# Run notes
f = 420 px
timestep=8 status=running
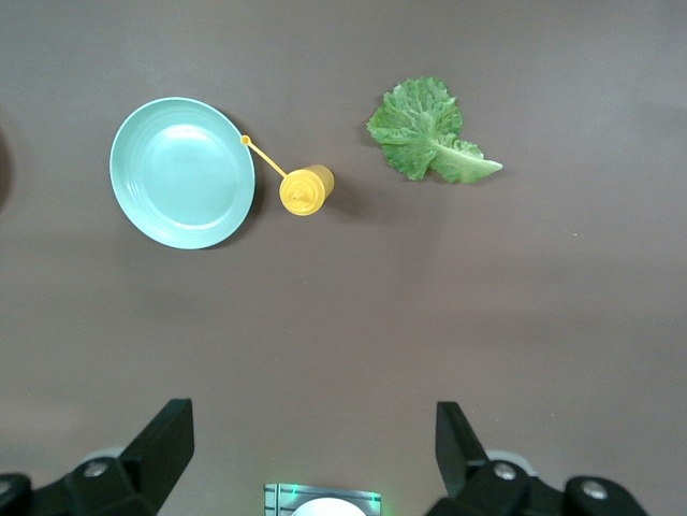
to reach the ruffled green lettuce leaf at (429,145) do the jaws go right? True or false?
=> true
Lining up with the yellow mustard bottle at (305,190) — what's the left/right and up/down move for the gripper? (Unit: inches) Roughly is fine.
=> left 1; up 4
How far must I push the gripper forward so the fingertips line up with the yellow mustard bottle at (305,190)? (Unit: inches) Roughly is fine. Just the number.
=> 11
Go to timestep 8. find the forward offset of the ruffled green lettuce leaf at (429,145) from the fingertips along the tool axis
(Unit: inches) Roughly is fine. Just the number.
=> 15
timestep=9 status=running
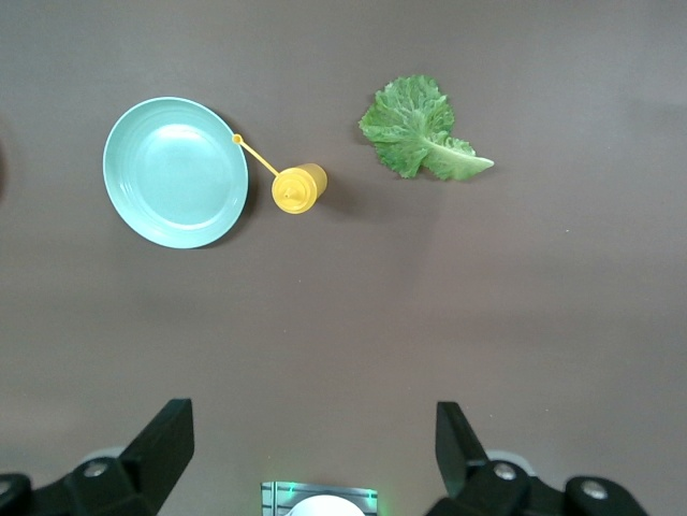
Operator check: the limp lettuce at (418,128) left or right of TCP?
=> right
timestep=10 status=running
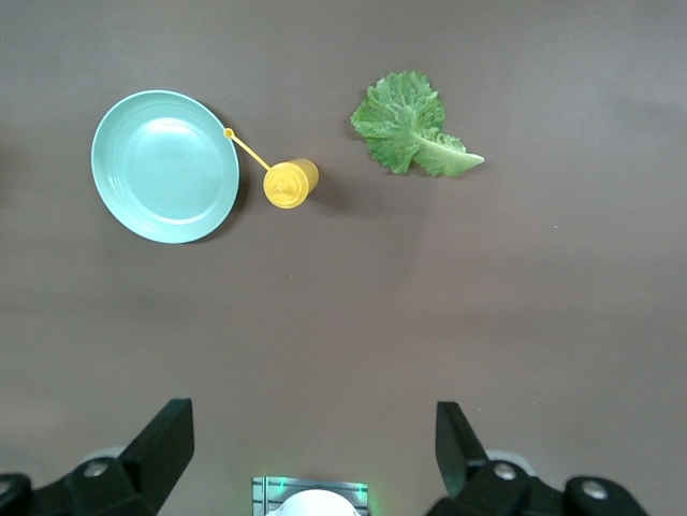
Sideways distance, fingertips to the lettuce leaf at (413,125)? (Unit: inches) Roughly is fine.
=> right 4
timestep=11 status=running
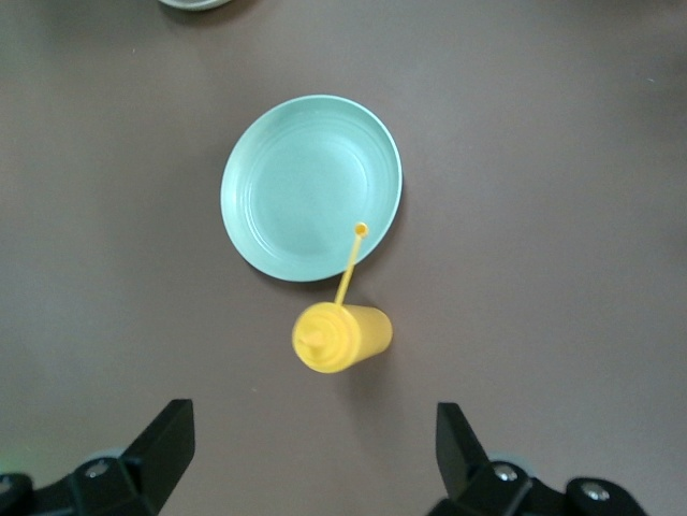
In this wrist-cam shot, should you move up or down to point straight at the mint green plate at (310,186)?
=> up
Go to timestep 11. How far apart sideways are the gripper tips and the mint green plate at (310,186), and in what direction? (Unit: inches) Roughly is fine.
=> left 1
